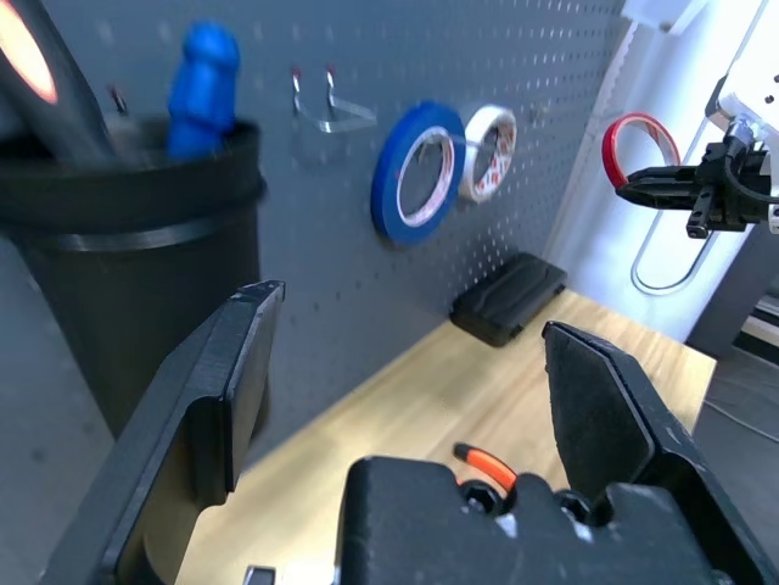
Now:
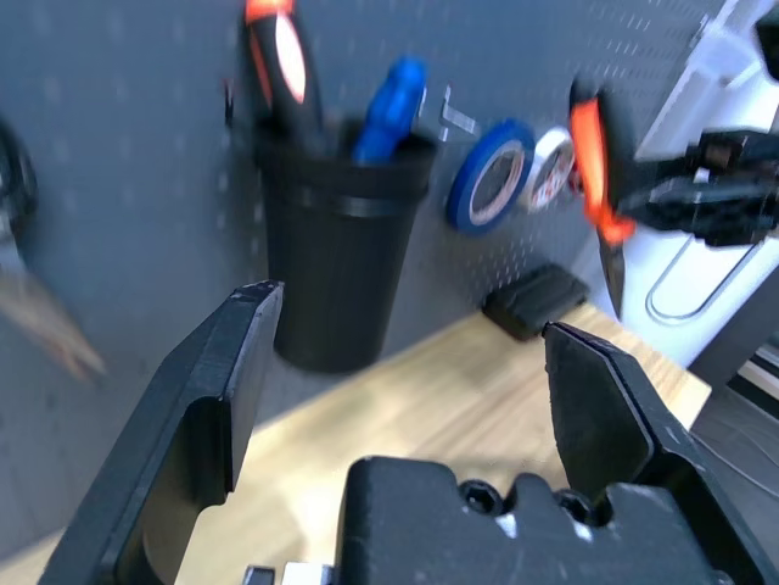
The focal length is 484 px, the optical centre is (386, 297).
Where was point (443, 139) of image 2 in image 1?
[341, 134]
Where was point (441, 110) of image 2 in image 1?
[327, 101]
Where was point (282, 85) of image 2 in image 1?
[19, 84]
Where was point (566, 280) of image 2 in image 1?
[540, 269]
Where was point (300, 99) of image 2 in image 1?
[50, 98]
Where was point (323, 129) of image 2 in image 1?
[105, 137]
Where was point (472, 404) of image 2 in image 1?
[452, 427]
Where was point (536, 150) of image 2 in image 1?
[466, 133]
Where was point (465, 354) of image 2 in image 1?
[437, 371]
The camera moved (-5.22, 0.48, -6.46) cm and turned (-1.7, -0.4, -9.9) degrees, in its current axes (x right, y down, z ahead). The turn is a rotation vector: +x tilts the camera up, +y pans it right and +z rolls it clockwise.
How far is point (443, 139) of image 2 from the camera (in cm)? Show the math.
In image 1: (341, 134)
Lens distortion: small
Corrected for the turn = (341, 134) rotated by (1.7, 0.4, 9.9) degrees = (374, 113)
Shift in x = 374 − 443 = -69 px
Pixels from centre = 374 − 386 = -12 px
Depth = (focal length × move right − pixels from centre × move ahead) / shift = (484 × (-5.22) − (-12) × (-6.46)) / (-69) = (-2526.48 − 77.52) / (-69) = -2604 / (-69) = 37.7 cm
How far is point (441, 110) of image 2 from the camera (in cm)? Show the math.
In image 1: (327, 101)
Lens distortion: small
Corrected for the turn = (327, 101) rotated by (1.7, 0.4, 9.9) degrees = (366, 77)
Shift in x = 366 − 441 = -75 px
Pixels from centre = 366 − 386 = -20 px
Depth = (focal length × move right − pixels from centre × move ahead) / shift = (484 × (-5.22) − (-20) × (-6.46)) / (-75) = (-2526.48 − 129.2) / (-75) = -2655.68 / (-75) = 35.4 cm
